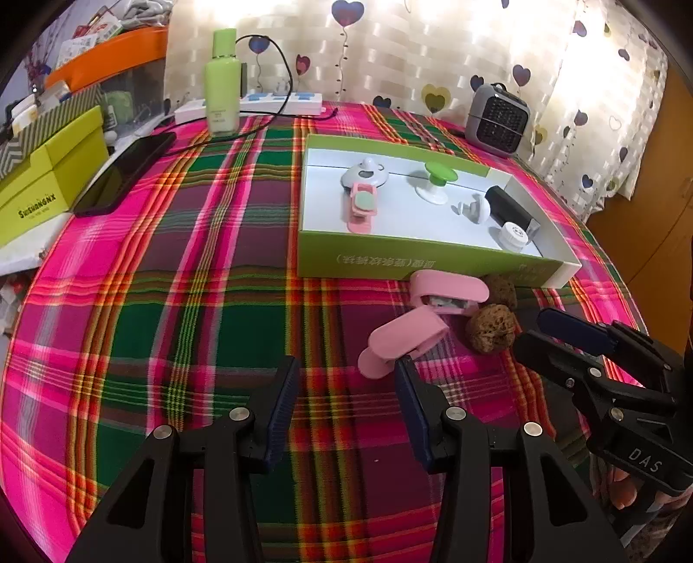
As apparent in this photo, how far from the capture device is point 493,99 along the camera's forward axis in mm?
312

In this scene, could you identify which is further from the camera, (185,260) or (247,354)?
(185,260)

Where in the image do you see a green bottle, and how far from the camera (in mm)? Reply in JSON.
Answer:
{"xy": [223, 82], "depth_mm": 219}

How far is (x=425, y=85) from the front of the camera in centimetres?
44.4

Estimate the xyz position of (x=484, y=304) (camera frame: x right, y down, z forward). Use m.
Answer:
(0.087, 0.006, 0.153)

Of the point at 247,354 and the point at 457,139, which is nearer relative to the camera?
the point at 247,354

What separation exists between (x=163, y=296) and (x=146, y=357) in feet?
0.13

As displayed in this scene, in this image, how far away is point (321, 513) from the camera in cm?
8.6

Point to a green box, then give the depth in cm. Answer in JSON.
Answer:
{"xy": [416, 264], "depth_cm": 15.4}

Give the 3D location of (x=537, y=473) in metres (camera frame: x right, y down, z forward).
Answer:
(0.050, 0.047, 0.044)

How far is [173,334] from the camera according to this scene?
12.3 cm

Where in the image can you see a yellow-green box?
(48, 178)

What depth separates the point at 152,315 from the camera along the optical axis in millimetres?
127

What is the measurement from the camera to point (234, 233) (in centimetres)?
17.2

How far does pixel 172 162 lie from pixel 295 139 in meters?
0.15

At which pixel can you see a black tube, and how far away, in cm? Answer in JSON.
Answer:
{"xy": [509, 206], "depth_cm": 21.5}

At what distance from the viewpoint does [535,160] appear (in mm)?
553

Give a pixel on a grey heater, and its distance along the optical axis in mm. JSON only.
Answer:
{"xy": [498, 119], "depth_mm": 339}

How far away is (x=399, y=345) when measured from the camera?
0.390 feet

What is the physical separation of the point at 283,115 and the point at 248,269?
322 millimetres

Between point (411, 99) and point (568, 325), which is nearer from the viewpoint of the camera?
point (568, 325)

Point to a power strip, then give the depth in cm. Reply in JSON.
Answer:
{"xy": [277, 102], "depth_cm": 32.3}

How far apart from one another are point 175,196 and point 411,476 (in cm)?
26.8
